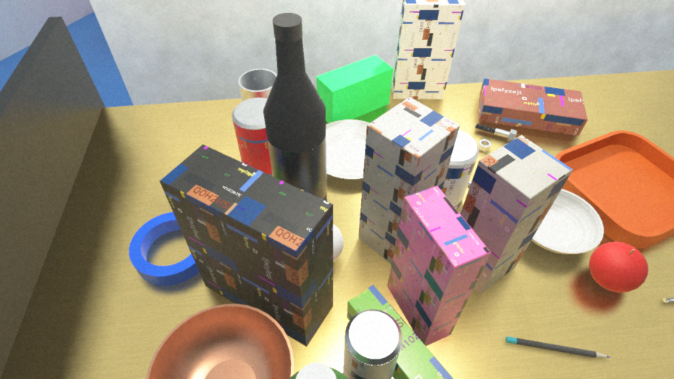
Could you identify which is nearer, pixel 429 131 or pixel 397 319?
pixel 429 131

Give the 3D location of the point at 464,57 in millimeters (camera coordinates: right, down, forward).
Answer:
(310, -321, 1060)

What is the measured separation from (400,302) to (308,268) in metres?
0.186

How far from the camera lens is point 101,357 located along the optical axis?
516mm

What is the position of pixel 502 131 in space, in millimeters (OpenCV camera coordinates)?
(292, -101, 768)

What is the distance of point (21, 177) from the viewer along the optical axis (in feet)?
1.865

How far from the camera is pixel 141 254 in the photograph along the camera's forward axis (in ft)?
1.913

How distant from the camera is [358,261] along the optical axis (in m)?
0.607

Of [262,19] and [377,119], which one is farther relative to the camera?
[262,19]

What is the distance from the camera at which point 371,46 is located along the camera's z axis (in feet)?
3.308

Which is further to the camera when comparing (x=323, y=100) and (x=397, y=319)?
(x=323, y=100)

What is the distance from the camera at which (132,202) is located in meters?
0.674

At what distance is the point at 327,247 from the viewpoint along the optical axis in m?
0.443

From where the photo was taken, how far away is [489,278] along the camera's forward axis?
54.4 centimetres

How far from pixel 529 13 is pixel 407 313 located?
31.37 inches

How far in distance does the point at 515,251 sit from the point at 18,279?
2.031ft

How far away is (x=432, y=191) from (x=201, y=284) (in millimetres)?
332

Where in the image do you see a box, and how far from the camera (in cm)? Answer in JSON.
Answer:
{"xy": [511, 203], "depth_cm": 45.3}
